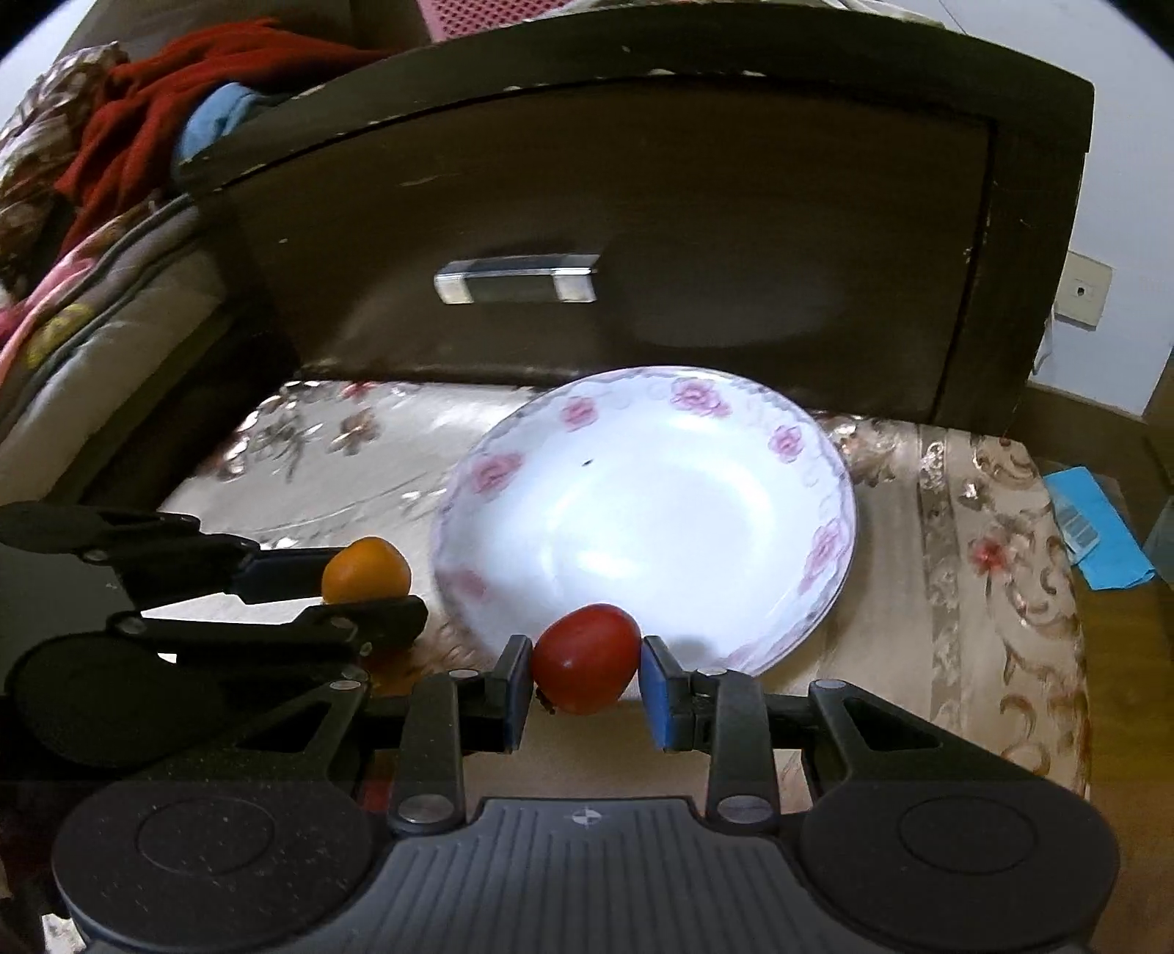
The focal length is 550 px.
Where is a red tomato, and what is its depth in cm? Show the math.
Position in the image: (585, 660)
Edges: (540, 690), (638, 628)
Size in pixels = sqrt((638 - 540)^2 + (690 - 628)^2) = 116 px
True size ≈ 3.0 cm
Distance = focal length * true size / size in pixels = 550 * 3.0 / 116 = 14.2 cm
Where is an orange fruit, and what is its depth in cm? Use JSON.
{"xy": [365, 571], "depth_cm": 17.3}
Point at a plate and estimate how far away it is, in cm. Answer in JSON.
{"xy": [687, 498], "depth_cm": 25.8}
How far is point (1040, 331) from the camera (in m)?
0.185
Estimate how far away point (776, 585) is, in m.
0.212
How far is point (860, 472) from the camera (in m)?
0.252
